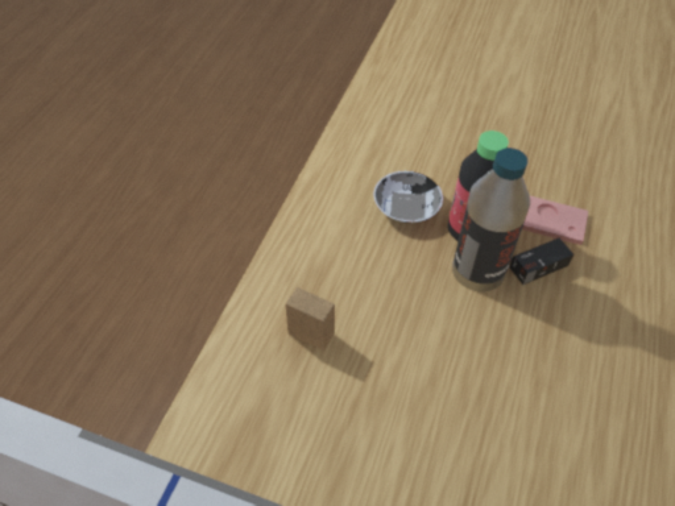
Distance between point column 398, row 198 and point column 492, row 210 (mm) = 191
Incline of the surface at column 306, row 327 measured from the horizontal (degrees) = 90
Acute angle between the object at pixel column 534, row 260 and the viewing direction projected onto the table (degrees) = 64
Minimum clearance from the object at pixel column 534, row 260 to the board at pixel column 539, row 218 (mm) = 17
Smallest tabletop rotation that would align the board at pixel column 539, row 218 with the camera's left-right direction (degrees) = 20
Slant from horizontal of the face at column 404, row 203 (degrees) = 0
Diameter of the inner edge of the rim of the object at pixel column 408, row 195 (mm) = 79
